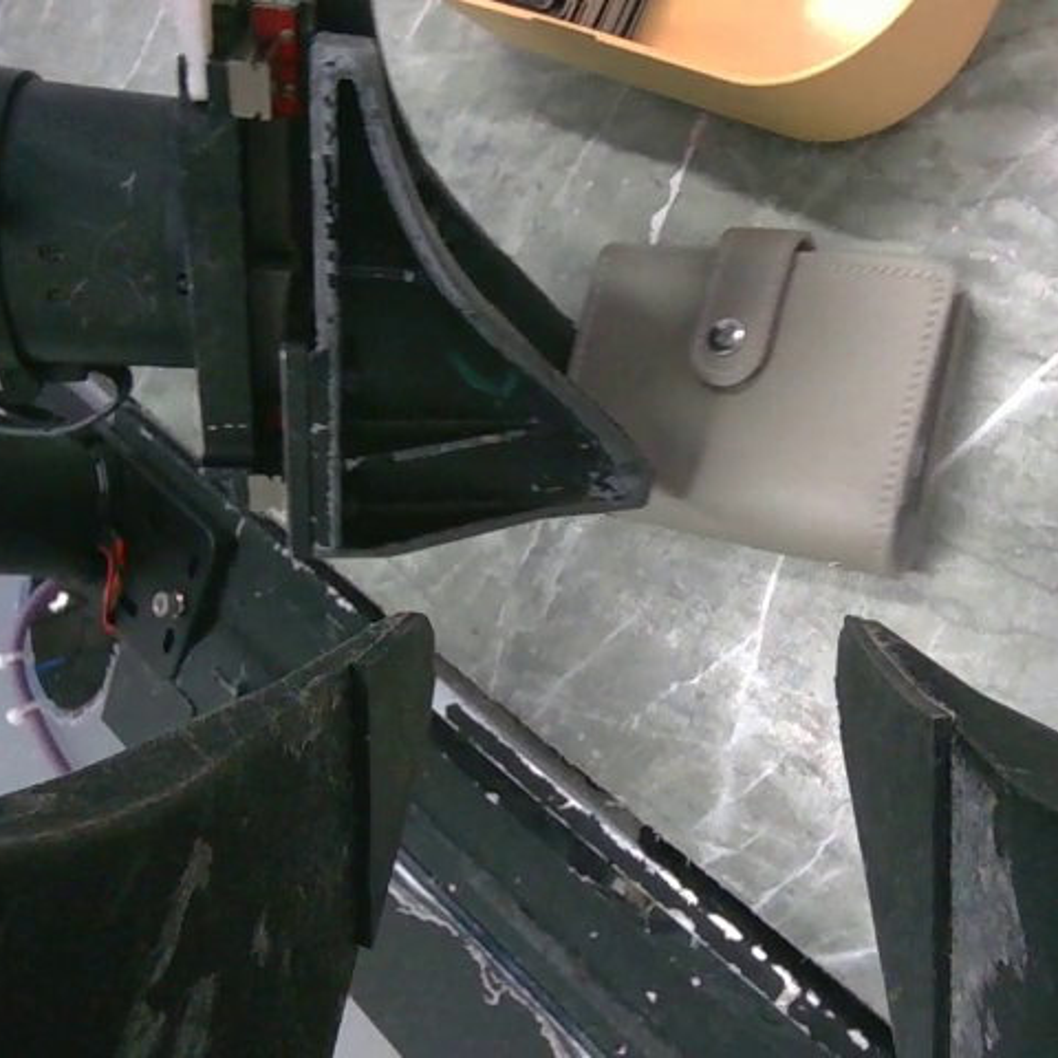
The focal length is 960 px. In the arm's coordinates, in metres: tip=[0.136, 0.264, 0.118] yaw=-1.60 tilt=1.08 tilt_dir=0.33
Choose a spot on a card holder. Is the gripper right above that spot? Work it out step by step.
Card holder: at (765, 347)
Spot straight below the gripper: (886, 635)
Gap right in the picture ~ -0.021 m
Gap up in the picture ~ 0.071 m
Picture right, in the arm's axes = (cos(yaw), sin(yaw)) = (cos(-1.60), sin(-1.60)) = (-0.029, -1.000)
Picture up, in the arm's axes = (-sin(yaw), cos(yaw)) = (1.000, -0.029)
Move = gap right * picture right + gap up * picture up = -0.021 * (-0.029, -1.000) + 0.071 * (1.000, -0.029) = (0.072, 0.019) m
Goal = tip + move = (0.136, 0.264) + (0.072, 0.019) = (0.208, 0.283) m
Distance to move = sqrt(0.072**2 + 0.019**2) = 0.074 m
Lined up (within 0.02 m)? 0.074 >= 0.02, so no
